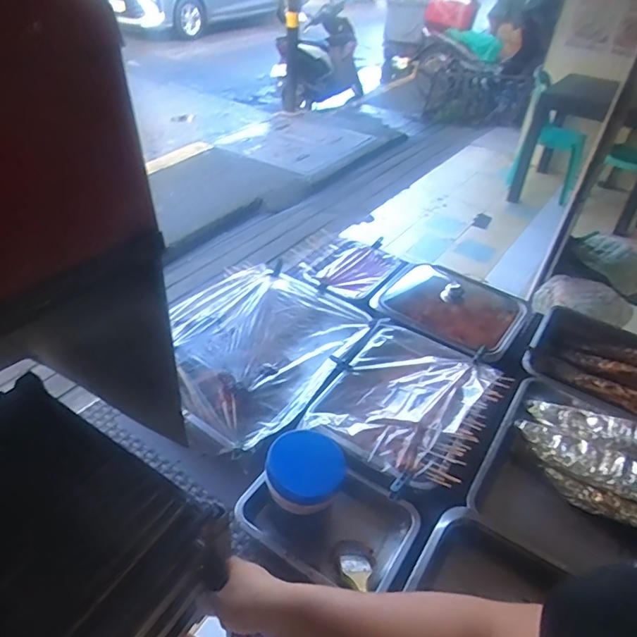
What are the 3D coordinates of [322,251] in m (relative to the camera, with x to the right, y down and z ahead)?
(0.011, -0.186, 1.353)

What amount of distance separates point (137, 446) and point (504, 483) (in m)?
0.690

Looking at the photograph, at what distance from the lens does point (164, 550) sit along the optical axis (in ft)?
1.958

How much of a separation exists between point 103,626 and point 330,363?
0.582 metres

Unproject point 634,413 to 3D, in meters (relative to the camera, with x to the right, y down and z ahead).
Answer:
(0.675, 0.204, 1.044)

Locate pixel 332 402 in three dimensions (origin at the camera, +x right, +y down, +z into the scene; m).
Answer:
(0.027, 0.161, 0.945)

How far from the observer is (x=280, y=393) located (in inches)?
38.93

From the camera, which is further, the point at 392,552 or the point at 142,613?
the point at 392,552

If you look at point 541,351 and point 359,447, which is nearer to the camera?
point 359,447

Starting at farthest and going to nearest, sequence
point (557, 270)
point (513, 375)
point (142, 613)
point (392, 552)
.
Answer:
1. point (557, 270)
2. point (513, 375)
3. point (392, 552)
4. point (142, 613)

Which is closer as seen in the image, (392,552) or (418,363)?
(392,552)

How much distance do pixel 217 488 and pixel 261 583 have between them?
0.334 metres

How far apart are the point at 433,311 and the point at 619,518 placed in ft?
1.914

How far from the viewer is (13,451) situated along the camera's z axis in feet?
2.033

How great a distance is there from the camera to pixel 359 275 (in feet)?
4.329

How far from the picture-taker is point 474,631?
0.415 meters

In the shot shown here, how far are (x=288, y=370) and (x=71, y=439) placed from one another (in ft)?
1.500

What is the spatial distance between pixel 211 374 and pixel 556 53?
2.070m

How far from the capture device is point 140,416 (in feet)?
2.263

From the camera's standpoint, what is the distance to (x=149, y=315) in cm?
55.9

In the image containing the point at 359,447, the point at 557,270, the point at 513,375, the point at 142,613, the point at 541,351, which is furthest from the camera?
the point at 557,270

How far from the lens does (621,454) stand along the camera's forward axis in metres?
0.879

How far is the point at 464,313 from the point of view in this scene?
4.038 ft
